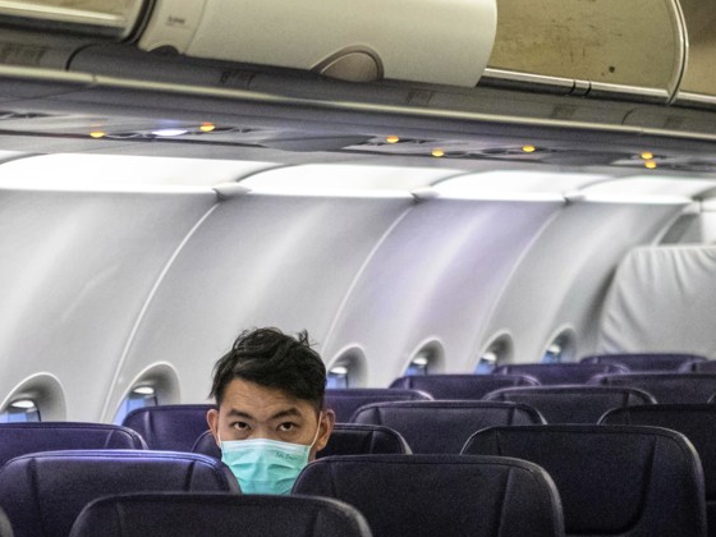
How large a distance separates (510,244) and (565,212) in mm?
738

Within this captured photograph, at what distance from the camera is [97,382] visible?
990cm

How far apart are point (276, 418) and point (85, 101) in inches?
47.8

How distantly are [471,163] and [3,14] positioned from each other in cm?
618

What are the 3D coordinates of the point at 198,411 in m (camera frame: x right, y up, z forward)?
(-0.63, -0.57, 6.79)

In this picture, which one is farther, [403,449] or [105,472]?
[403,449]

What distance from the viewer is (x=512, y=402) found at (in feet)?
20.7

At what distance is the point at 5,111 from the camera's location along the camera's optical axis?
18.2 ft

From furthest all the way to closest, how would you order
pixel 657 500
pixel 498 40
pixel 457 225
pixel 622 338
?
pixel 622 338
pixel 457 225
pixel 498 40
pixel 657 500

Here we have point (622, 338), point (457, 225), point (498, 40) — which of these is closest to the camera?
point (498, 40)

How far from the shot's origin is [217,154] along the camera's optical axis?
803 centimetres

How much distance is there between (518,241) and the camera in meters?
15.2

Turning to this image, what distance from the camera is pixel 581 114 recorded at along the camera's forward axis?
8449 millimetres

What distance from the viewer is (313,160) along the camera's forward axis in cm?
914

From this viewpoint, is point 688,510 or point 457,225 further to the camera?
point 457,225

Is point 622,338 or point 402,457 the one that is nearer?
point 402,457

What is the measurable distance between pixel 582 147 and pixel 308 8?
4.48 m

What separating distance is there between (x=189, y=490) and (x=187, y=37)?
1374 mm

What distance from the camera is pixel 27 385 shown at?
30.3 ft

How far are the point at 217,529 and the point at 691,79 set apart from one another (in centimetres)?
925

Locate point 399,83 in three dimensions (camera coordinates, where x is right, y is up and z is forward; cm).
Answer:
(15, 68, 643)

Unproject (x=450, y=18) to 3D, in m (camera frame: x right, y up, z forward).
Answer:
(0.32, 0.89, 6.19)

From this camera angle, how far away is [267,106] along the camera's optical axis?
20.0 feet
